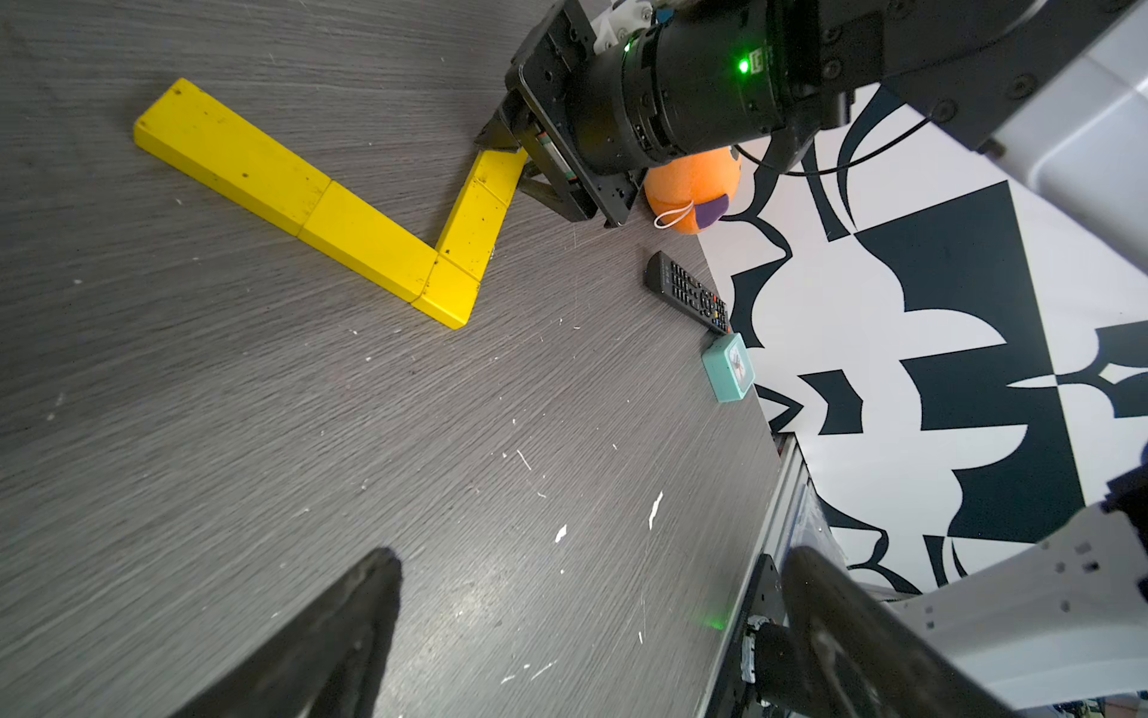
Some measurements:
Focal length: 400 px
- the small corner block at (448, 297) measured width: 0.03 m
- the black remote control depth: 0.44 m
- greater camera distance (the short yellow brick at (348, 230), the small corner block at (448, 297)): the small corner block
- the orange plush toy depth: 0.38 m
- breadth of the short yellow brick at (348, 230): 0.03 m
